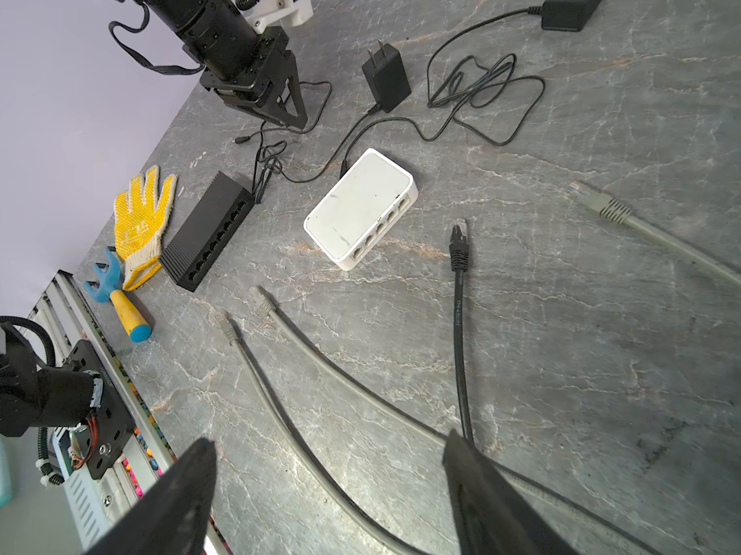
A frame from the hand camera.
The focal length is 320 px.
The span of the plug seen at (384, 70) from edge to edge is 4.0 centimetres.
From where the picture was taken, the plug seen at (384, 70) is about 32.7 centimetres away.
